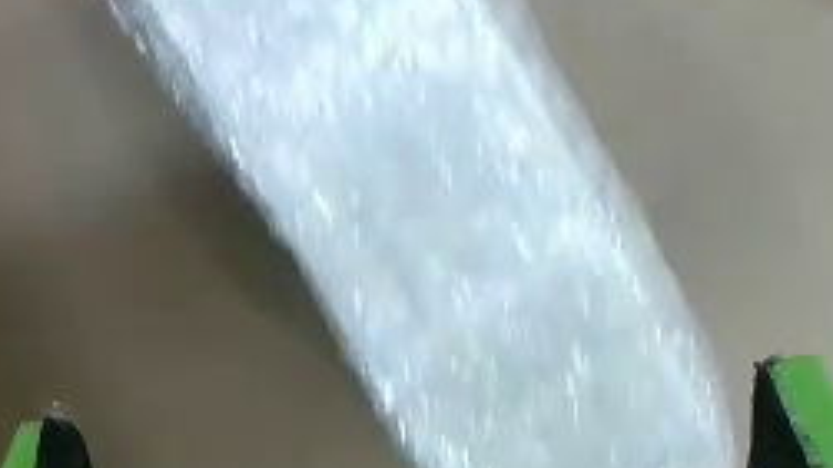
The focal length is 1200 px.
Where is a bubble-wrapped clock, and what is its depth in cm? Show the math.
Position in the image: (396, 164)
Edges: (296, 262), (565, 86)
Span in pixels = √((565 - 296)² + (262 - 86)²) = 321 px
Physical span ≈ 5.3 cm
Depth = focal length × physical span / span in pixels = 1200 × 5.3 / 321 = 19.8 cm
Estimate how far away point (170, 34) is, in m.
0.19
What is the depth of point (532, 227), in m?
0.19
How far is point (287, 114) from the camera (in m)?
0.19
